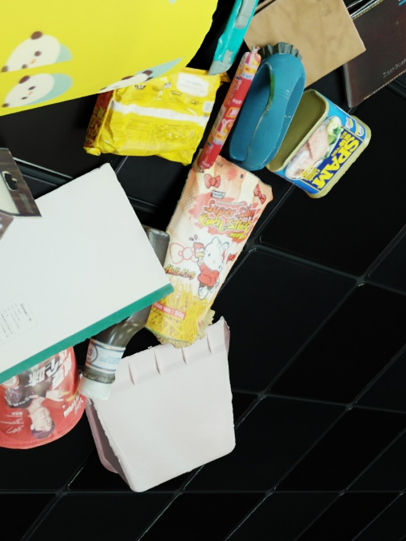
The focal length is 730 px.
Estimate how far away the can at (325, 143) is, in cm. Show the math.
Endpoints: (340, 107), (291, 183)
True size ≈ 10.1 cm
Size in the image = √((340 - 291)² + (183 - 107)²) = 90 px
Distance = focal length · true size / size in the image = 730 · 10.1 / 90 = 81.9 cm
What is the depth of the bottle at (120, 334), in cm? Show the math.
Endpoints: (165, 232), (86, 397)
True size ≈ 20.0 cm
Size in the image = √((165 - 86)² + (397 - 232)²) = 183 px
Distance = focal length · true size / size in the image = 730 · 20.0 / 183 = 79.8 cm
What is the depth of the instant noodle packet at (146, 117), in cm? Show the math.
Endpoints: (84, 148), (226, 78)
True size ≈ 15.4 cm
Size in the image = √((226 - 84)² + (148 - 78)²) = 158 px
Distance = focal length · true size / size in the image = 730 · 15.4 / 158 = 71.2 cm
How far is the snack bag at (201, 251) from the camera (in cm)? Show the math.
Endpoints: (244, 169), (158, 339)
True size ≈ 21.8 cm
Size in the image = √((244 - 158)² + (339 - 169)²) = 191 px
Distance = focal length · true size / size in the image = 730 · 21.8 / 191 = 83.3 cm
